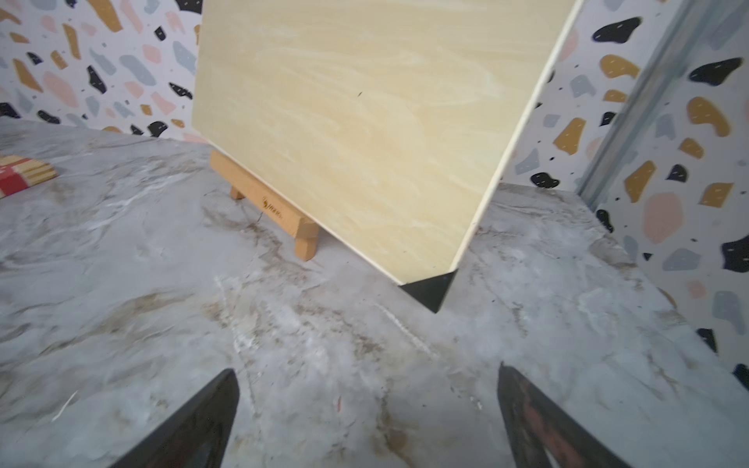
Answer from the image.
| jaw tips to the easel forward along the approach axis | 18.1 cm |
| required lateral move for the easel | Left |
